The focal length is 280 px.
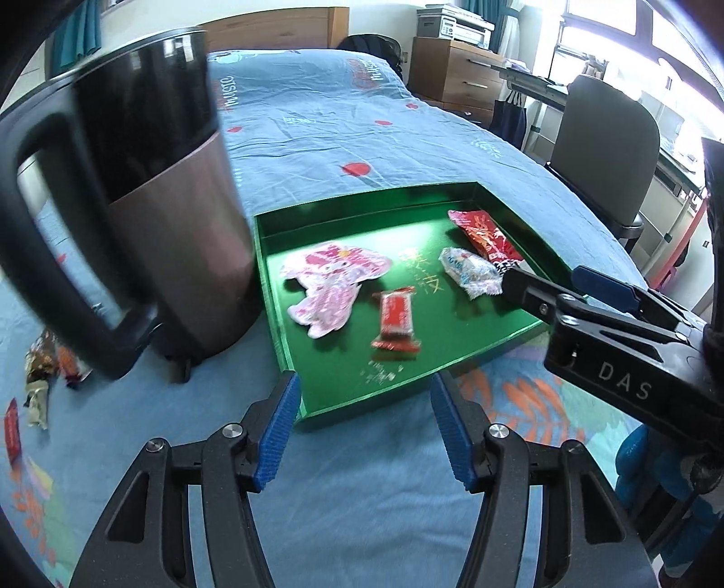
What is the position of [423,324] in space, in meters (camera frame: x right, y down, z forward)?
(0.051, 0.016, 0.233)

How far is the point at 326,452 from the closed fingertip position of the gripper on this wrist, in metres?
0.07

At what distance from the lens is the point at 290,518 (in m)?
0.13

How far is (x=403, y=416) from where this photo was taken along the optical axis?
0.18 metres

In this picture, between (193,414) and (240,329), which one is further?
(240,329)

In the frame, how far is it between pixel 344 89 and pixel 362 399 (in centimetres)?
105.2

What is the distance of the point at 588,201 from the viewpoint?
0.70 metres

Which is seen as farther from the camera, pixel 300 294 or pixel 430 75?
pixel 430 75

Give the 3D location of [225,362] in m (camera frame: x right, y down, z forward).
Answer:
(-0.113, 0.047, 0.204)

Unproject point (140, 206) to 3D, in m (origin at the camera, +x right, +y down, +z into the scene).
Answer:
(-0.115, -0.051, 0.103)

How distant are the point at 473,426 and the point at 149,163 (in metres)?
0.18

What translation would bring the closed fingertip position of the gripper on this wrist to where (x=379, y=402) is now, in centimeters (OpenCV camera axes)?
(1.1, 2.9, 4.4)

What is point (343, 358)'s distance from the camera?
210 mm

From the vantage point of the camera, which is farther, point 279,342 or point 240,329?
point 240,329

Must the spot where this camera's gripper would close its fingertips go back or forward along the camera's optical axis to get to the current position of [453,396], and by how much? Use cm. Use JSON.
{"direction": "back", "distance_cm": 3.4}

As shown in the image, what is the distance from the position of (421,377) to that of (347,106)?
836 mm

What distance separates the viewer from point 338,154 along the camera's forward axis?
43.5cm

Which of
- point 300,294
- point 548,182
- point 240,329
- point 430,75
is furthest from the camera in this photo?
point 430,75

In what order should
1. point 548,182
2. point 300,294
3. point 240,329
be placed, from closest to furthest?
1. point 240,329
2. point 300,294
3. point 548,182

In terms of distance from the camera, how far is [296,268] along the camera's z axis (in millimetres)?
256

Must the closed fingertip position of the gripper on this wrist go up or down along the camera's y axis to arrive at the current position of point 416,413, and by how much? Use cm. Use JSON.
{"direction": "down", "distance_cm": 4.2}

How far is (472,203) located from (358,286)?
247mm

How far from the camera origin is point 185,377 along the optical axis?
0.18m

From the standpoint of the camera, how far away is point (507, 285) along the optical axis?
13.6 cm

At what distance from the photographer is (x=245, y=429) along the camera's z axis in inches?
3.15

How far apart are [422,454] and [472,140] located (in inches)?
26.20

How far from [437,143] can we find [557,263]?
388mm
